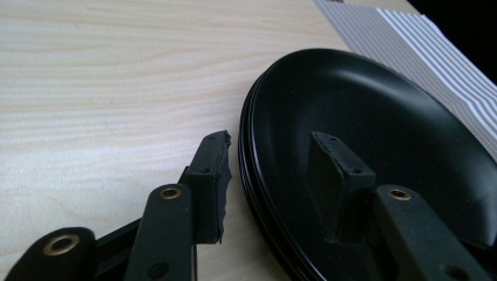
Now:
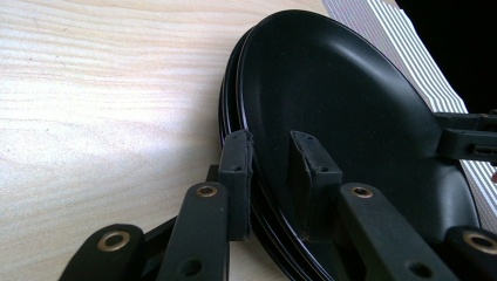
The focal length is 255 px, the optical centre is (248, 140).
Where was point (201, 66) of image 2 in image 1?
[221, 112]
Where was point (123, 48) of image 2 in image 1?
[156, 109]
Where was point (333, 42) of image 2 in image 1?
[343, 71]
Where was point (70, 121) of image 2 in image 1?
[118, 177]
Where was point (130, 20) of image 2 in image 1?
[160, 83]
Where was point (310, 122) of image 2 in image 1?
hidden
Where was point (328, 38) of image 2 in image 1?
[338, 68]
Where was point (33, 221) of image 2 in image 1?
hidden
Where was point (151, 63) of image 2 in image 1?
[179, 117]
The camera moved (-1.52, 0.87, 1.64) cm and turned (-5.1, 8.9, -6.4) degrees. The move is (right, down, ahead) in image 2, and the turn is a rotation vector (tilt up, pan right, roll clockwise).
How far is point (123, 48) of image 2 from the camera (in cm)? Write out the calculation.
Same point in image 1: (156, 109)
Lens distortion: small
With the camera's turn undone = (156, 109) rotated by (5.1, -8.9, 6.4) degrees = (112, 69)
Parallax in y = 69 - 48 = 21 px
Pixels from centre = 69 - 140 = -71 px
Depth = (focal length · move down - pixels from centre · move ahead) / parallax = (255 · 0.87 - (-71) · 1.64) / 21 = (221.85 - (-116.44)) / 21 = 338.29 / 21 = 16.1 cm
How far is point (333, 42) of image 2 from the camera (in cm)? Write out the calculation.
Same point in image 1: (343, 71)
Lens distortion: small
With the camera's turn undone = (343, 71) rotated by (5.1, -8.9, 6.4) degrees = (310, 59)
Parallax in x = 310 - 333 = -23 px
Pixels from centre = 310 - 248 = 62 px
Depth = (focal length · move right - pixels from centre · move ahead) / parallax = (255 · (-1.52) - 62 · 1.64) / (-23) = (-387.6 - 101.68) / (-23) = -489.28 / (-23) = 21.3 cm
